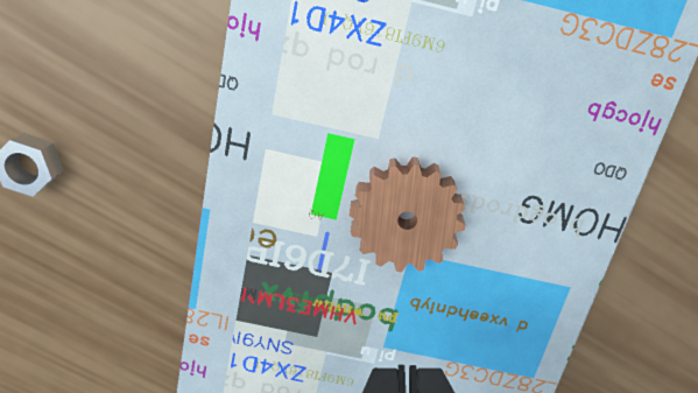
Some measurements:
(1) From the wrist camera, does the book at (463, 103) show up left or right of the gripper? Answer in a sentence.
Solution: For alignment with the book at (463, 103), the direction of travel is right.
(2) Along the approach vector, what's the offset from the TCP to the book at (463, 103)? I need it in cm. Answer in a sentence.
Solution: The gripper's remaining advance to be level with the book at (463, 103) is 5.2 cm.
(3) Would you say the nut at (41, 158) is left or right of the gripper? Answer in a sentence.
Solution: Relative to the gripper, the nut at (41, 158) is on the left.
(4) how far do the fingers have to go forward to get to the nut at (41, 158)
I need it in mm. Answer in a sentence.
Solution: Along the gripper's pointing direction, the nut at (41, 158) lies ahead of the fingertips by 53 mm.
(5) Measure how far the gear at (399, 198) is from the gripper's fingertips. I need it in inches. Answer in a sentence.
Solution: The straight-line distance between the gripper tips and the gear at (399, 198) is 2.2 in.
